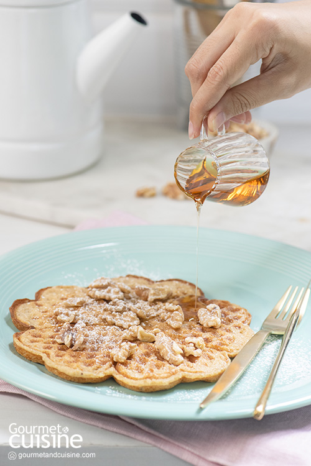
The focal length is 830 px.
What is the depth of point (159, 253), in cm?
78.8
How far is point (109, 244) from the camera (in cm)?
79.4
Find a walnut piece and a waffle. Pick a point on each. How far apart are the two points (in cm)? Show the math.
Walnut piece: at (139, 334), depth ~ 63.4 cm
Waffle: at (129, 333), depth ~ 63.5 cm
Difference in the image plane ~ 0.8 cm
Depth difference = 63.5 - 63.4 = 0.1 cm
Straight-line distance = sqrt(difference in the image plane**2 + depth difference**2) = sqrt(0.8**2 + 0.1**2) = 0.8 cm
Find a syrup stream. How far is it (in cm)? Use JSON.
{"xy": [198, 212], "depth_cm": 68.7}
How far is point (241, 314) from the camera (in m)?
0.683
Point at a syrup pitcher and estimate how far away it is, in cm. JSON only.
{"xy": [222, 169], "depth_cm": 65.9}
